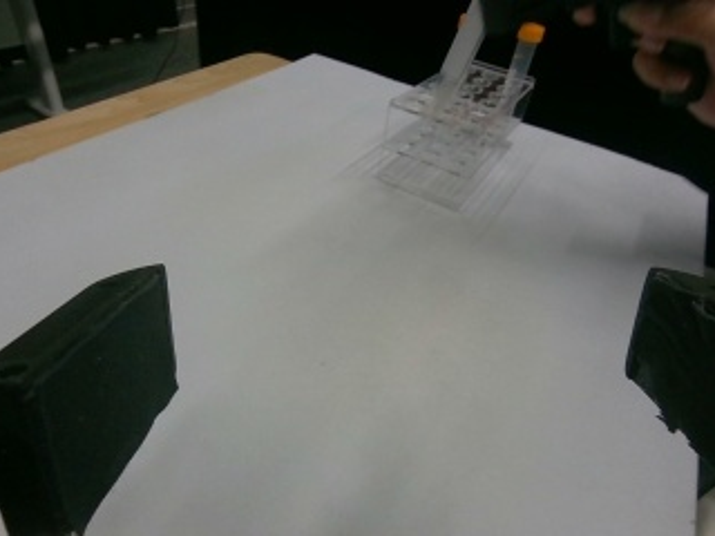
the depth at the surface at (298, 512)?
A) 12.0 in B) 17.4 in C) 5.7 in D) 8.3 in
D
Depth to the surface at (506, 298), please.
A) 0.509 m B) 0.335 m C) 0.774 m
B
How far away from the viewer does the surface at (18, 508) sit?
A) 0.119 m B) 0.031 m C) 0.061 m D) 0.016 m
C
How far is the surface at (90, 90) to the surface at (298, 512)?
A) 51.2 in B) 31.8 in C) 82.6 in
C
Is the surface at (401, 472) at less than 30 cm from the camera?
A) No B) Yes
B
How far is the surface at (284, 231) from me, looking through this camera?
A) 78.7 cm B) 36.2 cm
B
